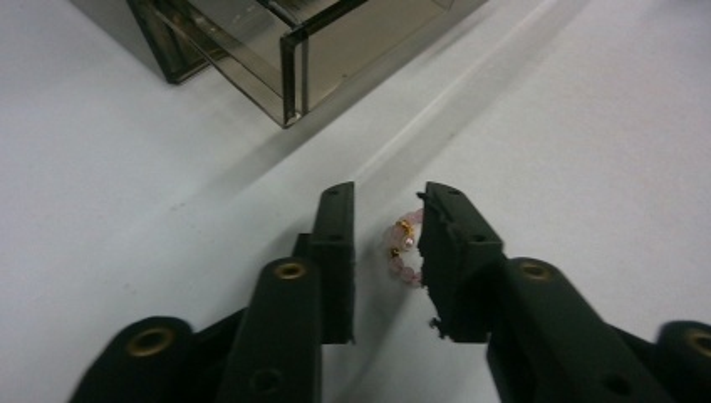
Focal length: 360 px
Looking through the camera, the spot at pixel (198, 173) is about 128 mm away.
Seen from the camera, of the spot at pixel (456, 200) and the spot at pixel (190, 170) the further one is the spot at pixel (190, 170).
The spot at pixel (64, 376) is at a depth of 96 mm.
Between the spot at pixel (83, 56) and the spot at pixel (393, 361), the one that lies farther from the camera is the spot at pixel (83, 56).
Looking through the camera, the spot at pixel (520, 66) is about 169 mm away.
